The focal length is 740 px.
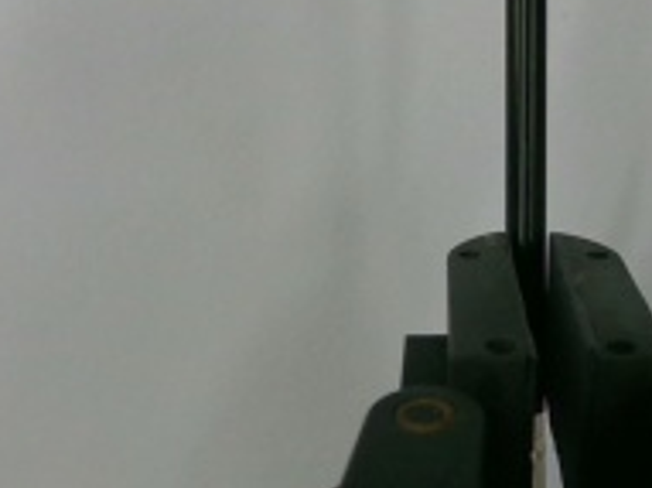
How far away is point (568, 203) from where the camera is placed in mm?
161

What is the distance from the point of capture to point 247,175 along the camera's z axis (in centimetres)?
18.1

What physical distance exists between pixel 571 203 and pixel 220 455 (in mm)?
100

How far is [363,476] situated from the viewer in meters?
0.06

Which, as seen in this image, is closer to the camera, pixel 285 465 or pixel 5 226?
pixel 285 465

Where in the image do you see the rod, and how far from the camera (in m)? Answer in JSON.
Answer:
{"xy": [527, 25], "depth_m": 0.092}

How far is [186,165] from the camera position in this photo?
0.18m

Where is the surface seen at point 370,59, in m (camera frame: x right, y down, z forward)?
(0.011, -0.043, 0.174)

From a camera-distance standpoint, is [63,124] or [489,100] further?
[63,124]

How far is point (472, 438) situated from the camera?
0.215ft

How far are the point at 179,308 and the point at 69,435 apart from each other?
0.04 meters

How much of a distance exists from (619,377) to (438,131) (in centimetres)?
10.5

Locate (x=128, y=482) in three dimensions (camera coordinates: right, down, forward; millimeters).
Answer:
(-45, 56, 185)

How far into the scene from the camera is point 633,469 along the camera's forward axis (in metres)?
0.07

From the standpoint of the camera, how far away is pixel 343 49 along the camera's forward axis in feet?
0.58

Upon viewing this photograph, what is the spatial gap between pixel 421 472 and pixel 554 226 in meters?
0.11

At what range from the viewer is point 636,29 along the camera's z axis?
158 mm

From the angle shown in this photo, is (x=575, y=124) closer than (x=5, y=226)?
Yes
